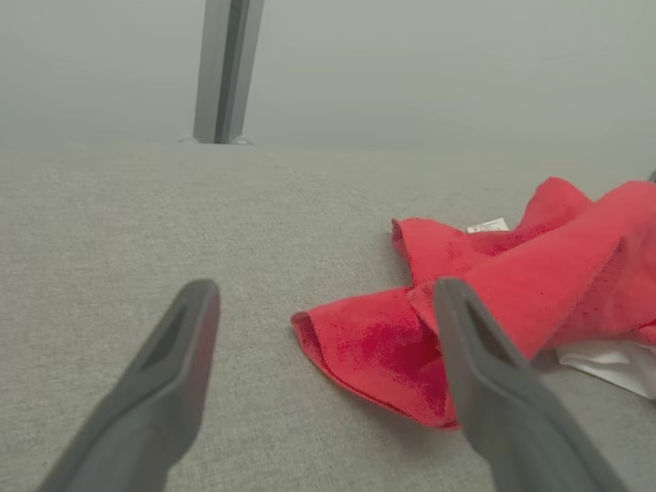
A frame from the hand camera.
<question>Which is the more distant of the point at (632, 417) and the point at (164, 59)? Reply in plain English.</question>
<answer>The more distant is the point at (164, 59).</answer>
<question>Measure the point at (164, 59) to the point at (458, 372), straight line. (Unit: centimeters) No need to be exact. Reply in plain English.</question>
<answer>63 centimetres</answer>
<question>In this picture, how far from the camera is the point at (603, 412) (centimeters)? No need to be exact. Reply in plain English.</question>
<answer>The camera is 27 centimetres from the point at (603, 412).</answer>
<question>Next, the distance between the point at (119, 488) and the point at (632, 417). (Unit: centimeters) No need to be exact. Reply in plain English.</question>
<answer>28 centimetres or so.</answer>
<question>Does the point at (458, 372) lie farther from the camera than the point at (140, 7)?</question>
<answer>No</answer>
<question>Hey, which is nearer the camera, the point at (228, 464) or the point at (119, 488)? Reply in plain English.</question>
<answer>The point at (119, 488) is the nearer one.</answer>
<question>how far apart the point at (603, 412) and the point at (140, 7)
(Unit: centimeters) No need to be exact. Reply in plain English.</question>
<answer>It's about 58 centimetres.</answer>
